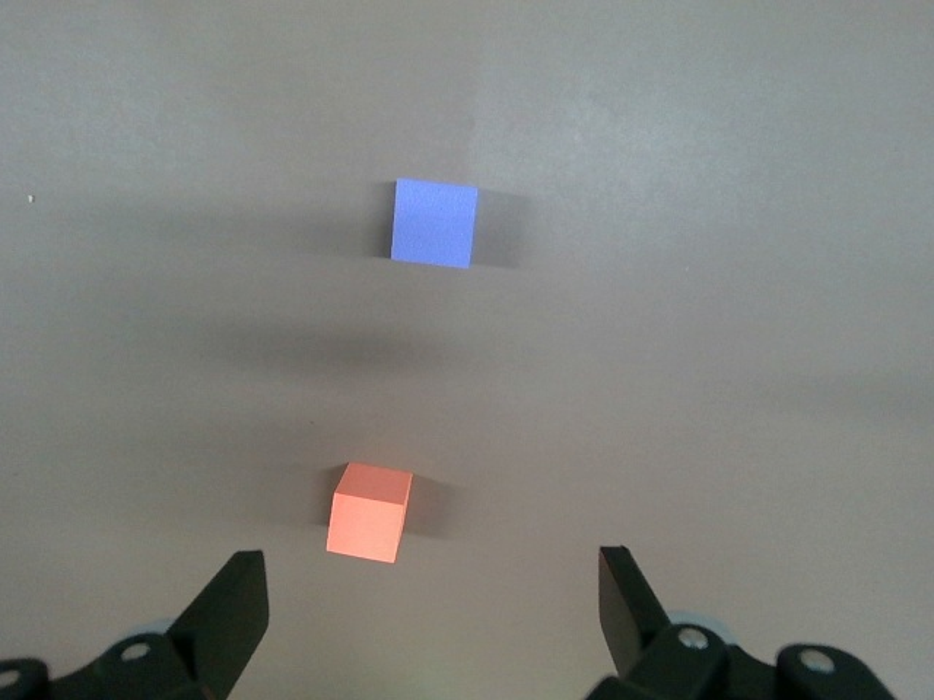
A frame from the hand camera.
Looking at this photo, what's the depth of the blue block at column 435, row 215, in cm?
41.5 cm

open gripper how much for the blue block at column 435, row 215, in cm?
5.9 cm

How far is the orange block at column 371, row 496 located from the blue block at column 435, row 215, in cm?
24.5 cm

Would a ruler show the orange block at column 371, row 496 as wider than 14 cm? (Y/N)
N

